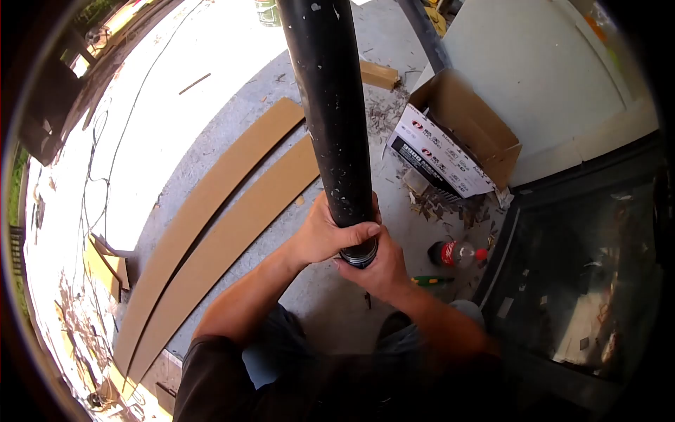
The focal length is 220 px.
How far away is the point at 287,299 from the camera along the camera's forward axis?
2.407 feet

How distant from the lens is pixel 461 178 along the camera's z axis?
2.038 ft

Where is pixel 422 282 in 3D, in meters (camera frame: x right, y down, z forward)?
(0.315, 0.263, 0.761)

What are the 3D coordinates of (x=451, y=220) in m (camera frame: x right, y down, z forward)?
(0.458, 0.030, 0.809)

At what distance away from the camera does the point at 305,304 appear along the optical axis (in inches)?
28.51

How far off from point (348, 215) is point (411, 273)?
633 mm

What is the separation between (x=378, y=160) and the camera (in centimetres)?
82.3

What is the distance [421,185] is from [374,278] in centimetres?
59.5

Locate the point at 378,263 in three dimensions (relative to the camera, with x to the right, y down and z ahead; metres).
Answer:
(0.057, 0.076, 0.319)

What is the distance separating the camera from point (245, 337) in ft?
0.909

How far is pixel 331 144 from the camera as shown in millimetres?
175

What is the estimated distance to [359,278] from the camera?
0.319m

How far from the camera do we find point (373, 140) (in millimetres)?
830

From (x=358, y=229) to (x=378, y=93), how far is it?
844mm

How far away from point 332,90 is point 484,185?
0.590 metres

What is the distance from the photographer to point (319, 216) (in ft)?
0.887

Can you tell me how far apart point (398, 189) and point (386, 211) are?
100 millimetres

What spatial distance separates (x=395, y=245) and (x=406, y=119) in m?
0.439
